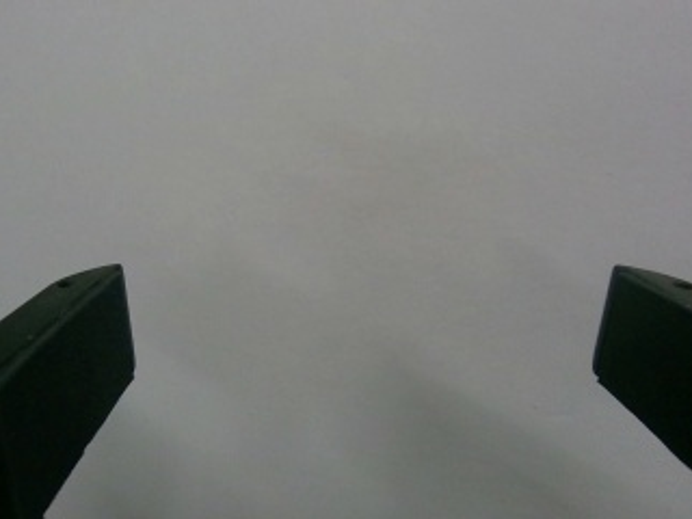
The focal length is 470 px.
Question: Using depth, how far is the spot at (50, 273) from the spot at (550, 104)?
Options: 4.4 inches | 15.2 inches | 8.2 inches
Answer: 8.2 inches

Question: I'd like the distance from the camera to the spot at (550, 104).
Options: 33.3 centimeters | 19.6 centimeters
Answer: 19.6 centimeters

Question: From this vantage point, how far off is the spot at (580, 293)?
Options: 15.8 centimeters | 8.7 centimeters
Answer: 15.8 centimeters

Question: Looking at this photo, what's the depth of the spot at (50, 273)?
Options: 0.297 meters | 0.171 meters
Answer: 0.171 meters

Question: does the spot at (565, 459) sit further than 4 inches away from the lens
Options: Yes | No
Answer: Yes

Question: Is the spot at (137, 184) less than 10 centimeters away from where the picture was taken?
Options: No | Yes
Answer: No

